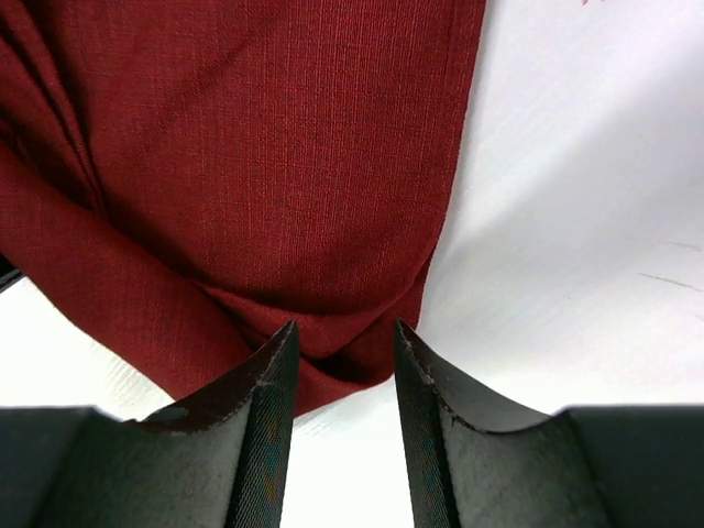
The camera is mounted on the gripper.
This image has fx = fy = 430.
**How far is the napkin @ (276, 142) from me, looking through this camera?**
16.4 cm.

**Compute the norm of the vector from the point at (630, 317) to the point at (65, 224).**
22.8 cm.

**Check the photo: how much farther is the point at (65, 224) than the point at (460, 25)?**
4.0 cm.

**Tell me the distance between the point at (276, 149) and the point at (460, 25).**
7.7 cm.

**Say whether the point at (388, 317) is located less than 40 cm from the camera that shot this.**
Yes.

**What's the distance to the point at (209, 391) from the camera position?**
8.7 cm.

